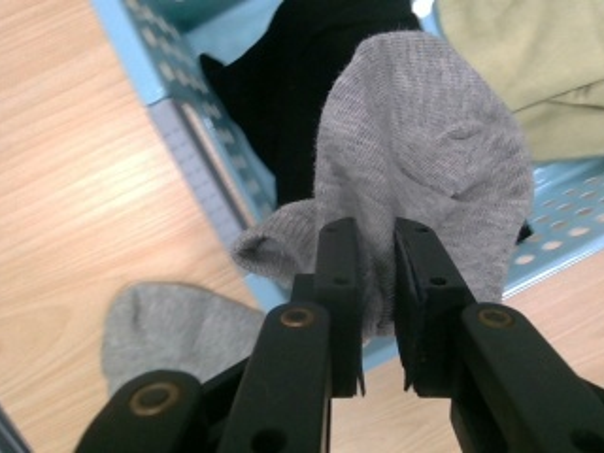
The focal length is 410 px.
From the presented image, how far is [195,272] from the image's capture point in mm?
265

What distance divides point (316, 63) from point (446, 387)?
7.48 inches

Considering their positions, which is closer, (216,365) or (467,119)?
(467,119)

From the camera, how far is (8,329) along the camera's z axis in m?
0.27

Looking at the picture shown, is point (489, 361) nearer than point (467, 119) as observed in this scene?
Yes

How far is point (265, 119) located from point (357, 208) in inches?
5.29

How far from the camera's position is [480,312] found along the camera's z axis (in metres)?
0.07

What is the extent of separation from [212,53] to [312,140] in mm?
78

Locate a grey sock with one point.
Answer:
(425, 170)

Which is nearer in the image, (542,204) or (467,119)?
(467,119)

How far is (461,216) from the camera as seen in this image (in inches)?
4.96

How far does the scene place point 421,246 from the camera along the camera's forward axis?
0.303 ft

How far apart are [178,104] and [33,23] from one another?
13.7 cm

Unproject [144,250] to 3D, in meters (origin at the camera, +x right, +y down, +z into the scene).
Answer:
(-0.097, 0.015, 0.263)

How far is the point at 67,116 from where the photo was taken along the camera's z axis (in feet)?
0.82

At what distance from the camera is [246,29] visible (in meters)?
0.24

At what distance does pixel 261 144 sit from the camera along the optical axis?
0.23 meters

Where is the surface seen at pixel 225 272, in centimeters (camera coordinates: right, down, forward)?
(-4.8, 2.9, 26.5)
